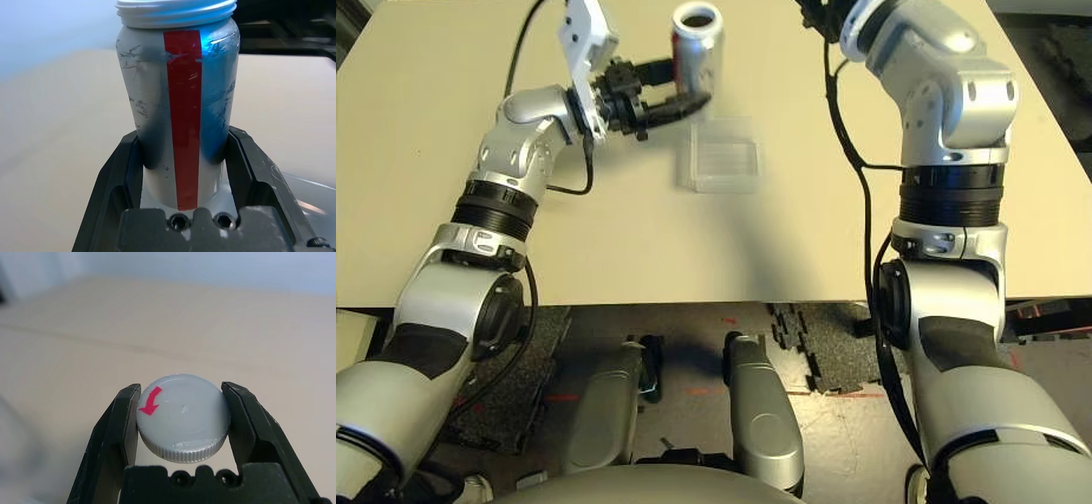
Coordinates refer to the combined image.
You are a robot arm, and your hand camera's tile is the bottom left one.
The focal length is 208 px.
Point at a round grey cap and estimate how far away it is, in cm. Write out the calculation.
Location: (183, 416)
Endpoints: (136, 418), (230, 418)
Span in the image = 230 - 136 = 94 px
Real span ≈ 4.6 cm
Distance from the camera = focal length × real span / span in the image = 208 × 4.6 / 94 = 10.2 cm
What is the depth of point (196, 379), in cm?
12.0
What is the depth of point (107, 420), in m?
0.09
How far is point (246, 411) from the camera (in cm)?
9.2
